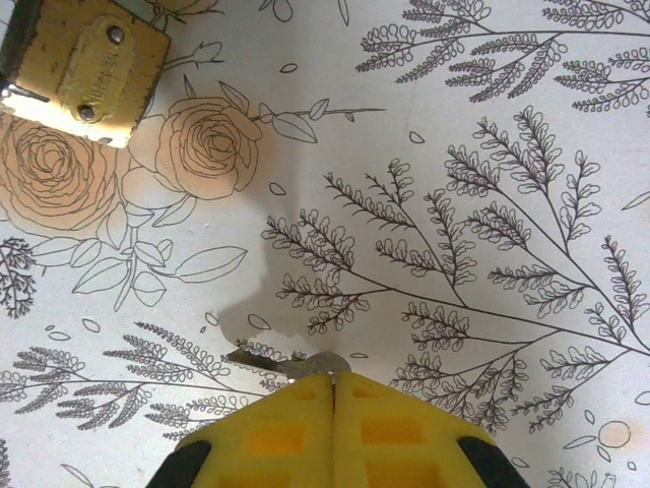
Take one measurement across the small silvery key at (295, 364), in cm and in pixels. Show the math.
Physical size ≈ 3.3 cm
Edge pixels: (232, 362), (349, 367)
Size in pixels = sqrt((349 - 232)^2 + (367 - 362)^2) = 117 px
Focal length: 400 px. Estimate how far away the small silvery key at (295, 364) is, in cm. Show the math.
Depth = focal length * physical size / size in pixels = 400 * 3.3 / 117 = 11.3 cm
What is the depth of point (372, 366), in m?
0.11
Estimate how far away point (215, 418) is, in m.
0.12
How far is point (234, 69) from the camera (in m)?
0.10
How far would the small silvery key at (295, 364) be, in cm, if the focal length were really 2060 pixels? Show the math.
Depth = focal length * physical size / size in pixels = 2060 * 3.3 / 117 = 58.1 cm
